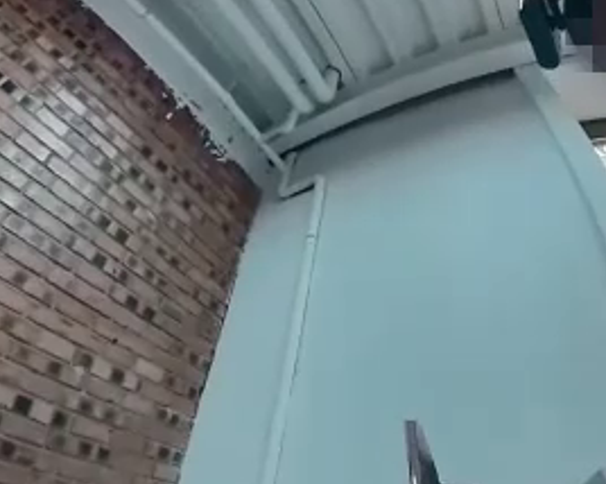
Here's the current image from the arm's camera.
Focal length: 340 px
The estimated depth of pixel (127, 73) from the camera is 1298 millimetres.
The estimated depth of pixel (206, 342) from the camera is 1233 millimetres.
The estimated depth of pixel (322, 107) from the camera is 1842 millimetres.
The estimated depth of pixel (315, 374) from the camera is 945 millimetres.
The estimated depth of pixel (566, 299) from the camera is 729 millimetres.
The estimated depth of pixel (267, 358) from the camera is 1077 millimetres.
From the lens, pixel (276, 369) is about 1024 millimetres away.
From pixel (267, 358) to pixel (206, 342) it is 299 millimetres.
